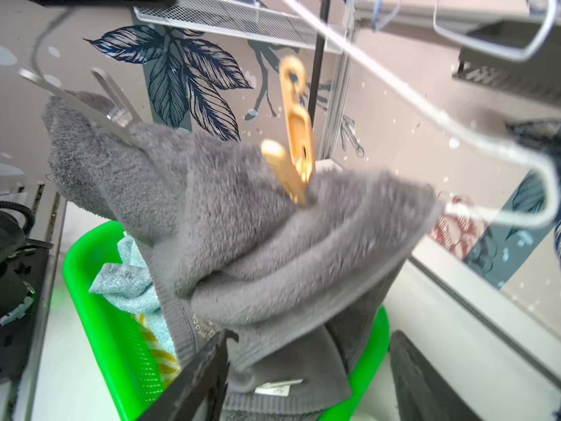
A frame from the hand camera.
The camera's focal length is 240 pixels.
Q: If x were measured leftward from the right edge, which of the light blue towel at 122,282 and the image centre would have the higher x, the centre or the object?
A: the object
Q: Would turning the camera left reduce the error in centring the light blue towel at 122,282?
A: yes
